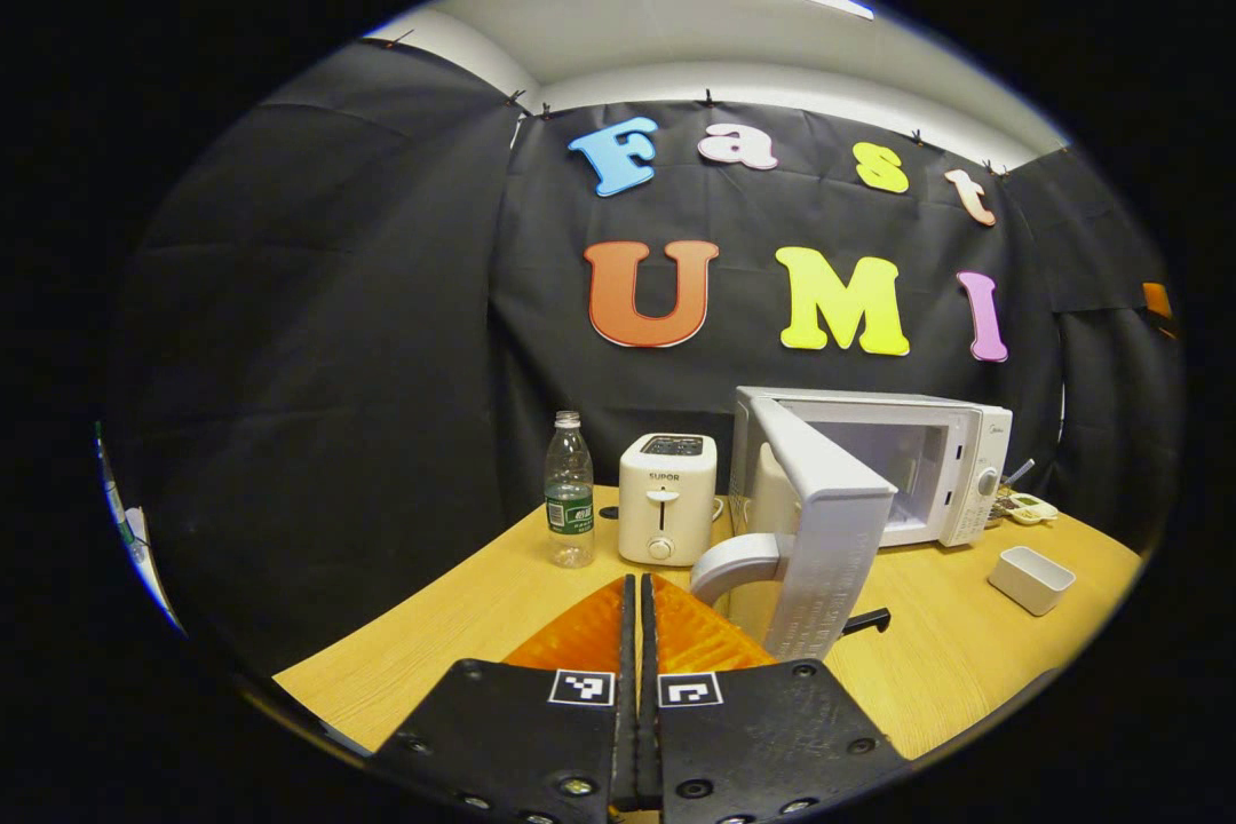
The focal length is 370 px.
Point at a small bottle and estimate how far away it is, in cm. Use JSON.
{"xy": [567, 459], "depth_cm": 42.1}
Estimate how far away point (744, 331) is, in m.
0.775
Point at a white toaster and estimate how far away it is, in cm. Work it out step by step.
Pixel: (668, 461)
Edges: (619, 496), (714, 502)
Size in pixels = √((714 − 619)² + (502 − 496)²) = 95 px
True size ≈ 11.4 cm
Distance from the camera = focal length × true size / size in pixels = 370 × 11.4 / 95 = 44.4 cm
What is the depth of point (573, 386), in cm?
81.3
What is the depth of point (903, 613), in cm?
27.2
